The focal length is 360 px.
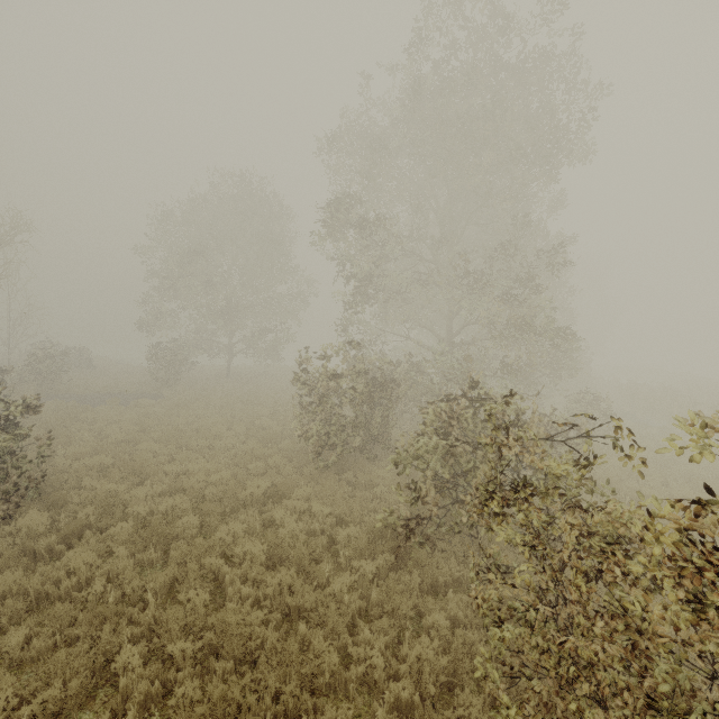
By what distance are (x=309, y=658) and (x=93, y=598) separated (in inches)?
150

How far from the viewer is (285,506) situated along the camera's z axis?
8625 millimetres

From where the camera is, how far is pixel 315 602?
19.9 ft

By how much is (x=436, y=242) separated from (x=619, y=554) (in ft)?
51.2

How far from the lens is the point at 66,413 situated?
1591cm

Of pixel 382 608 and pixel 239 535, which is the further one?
pixel 239 535

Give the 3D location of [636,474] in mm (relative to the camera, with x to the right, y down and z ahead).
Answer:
(9442, 3926, 12258)

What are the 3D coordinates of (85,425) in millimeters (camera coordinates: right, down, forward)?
(-11111, 2669, 14602)

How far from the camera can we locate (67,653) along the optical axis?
4.61 m

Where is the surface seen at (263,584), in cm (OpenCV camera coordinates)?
(-166, 389, 621)

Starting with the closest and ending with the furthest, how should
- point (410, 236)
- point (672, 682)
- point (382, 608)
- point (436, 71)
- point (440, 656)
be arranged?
point (672, 682) < point (440, 656) < point (382, 608) < point (436, 71) < point (410, 236)

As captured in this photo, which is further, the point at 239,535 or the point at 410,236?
the point at 410,236

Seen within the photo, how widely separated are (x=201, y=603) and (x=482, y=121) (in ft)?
57.1

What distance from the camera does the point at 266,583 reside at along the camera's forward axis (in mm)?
6191

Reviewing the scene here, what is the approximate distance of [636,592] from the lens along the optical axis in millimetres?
2553

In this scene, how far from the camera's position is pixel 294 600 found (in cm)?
592

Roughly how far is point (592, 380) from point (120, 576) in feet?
110

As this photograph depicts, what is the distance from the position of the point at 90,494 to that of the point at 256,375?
1985 cm

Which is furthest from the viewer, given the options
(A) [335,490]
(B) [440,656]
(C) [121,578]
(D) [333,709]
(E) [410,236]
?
(E) [410,236]

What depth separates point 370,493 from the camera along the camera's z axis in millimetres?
10195

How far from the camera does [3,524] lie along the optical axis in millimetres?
7977

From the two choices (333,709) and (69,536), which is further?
(69,536)
